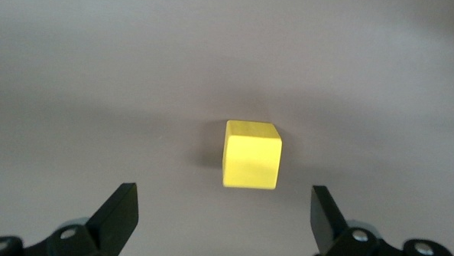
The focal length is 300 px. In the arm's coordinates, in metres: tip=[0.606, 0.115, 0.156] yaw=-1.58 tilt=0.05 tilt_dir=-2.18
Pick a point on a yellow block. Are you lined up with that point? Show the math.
Yellow block: at (254, 142)
Going straight down, the gripper lands at: (228, 133)
Error right in the picture ≈ 0.022 m
Error up in the picture ≈ -0.008 m
Picture right, in the arm's axes = (cos(yaw), sin(yaw)) = (cos(-1.58), sin(-1.58)) = (-0.009, -1.000)
Picture up, in the arm's axes = (-sin(yaw), cos(yaw)) = (1.000, -0.009)
Move = error right × picture right + error up × picture up = 0.022 × (-0.009, -1.000) + (-0.008) × (1.000, -0.009) = (-0.008, -0.022) m
Target = tip + move = (0.606, 0.115) + (-0.008, -0.022) = (0.598, 0.093) m
Distance to move = √((-0.008)² + (-0.022)²) = 0.023 m
Lined up (within 0.02 m)? 0.023 ≥ 0.02, so no
